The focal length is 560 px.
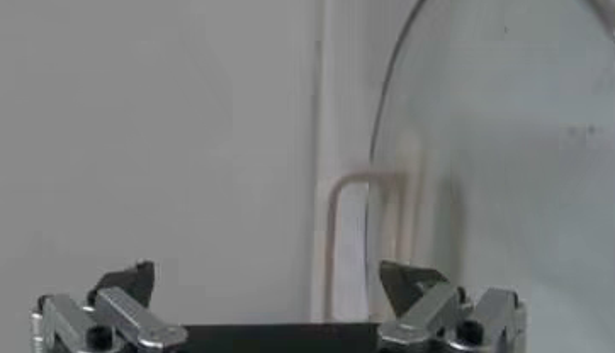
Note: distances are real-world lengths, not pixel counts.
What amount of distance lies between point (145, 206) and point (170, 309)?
134mm

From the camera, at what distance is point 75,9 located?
0.59m

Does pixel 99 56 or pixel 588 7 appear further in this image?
pixel 99 56

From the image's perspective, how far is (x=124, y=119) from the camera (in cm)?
62.8

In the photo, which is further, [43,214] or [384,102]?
[43,214]

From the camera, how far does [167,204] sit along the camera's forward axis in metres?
0.66

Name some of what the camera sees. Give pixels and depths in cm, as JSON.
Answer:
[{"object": "lid", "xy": [539, 163], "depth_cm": 22.3}]

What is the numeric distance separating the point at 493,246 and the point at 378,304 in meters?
0.17

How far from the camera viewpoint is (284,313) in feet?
2.30

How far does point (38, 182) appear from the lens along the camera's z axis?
0.62m

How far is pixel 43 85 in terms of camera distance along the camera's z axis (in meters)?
0.60

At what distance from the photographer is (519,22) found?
0.23m

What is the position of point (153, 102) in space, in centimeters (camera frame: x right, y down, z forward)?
(-17.9, -8.5, 62.9)

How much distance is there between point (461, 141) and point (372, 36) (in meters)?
0.19

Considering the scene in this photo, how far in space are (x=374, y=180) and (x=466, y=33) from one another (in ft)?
0.49

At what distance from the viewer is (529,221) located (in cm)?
23.0

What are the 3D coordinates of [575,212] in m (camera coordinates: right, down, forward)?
(0.091, 0.012, 0.204)
